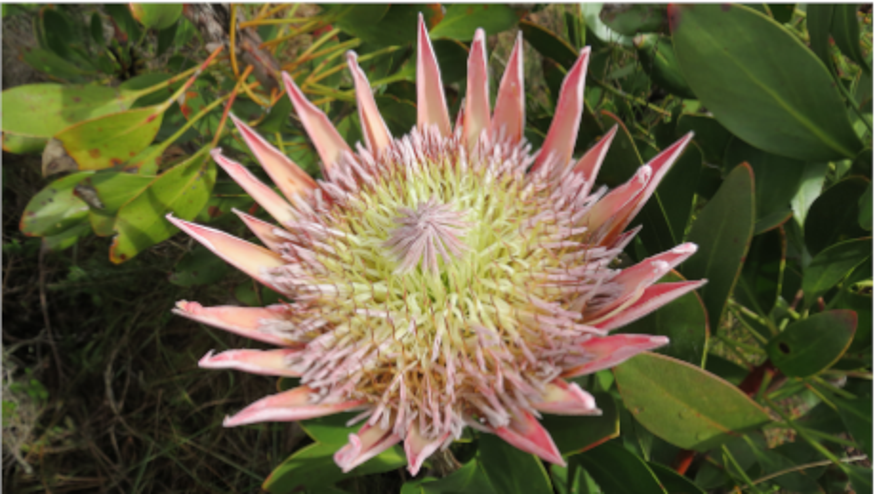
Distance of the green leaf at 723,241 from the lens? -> The range from the camera to the green leaf at 723,241 is 24.4 cm.
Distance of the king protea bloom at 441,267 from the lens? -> The range from the camera to the king protea bloom at 441,267 is 26.7 cm.
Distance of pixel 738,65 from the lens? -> The range from the camera to pixel 738,65 is 24.9 cm.
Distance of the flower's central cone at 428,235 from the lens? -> The range from the camera to the flower's central cone at 428,235 is 25.1 cm.
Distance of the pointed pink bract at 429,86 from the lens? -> The range from the camera to the pointed pink bract at 429,86 is 28.1 cm.
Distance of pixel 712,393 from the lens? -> The range from the camera to pixel 712,393 is 21.5 cm.
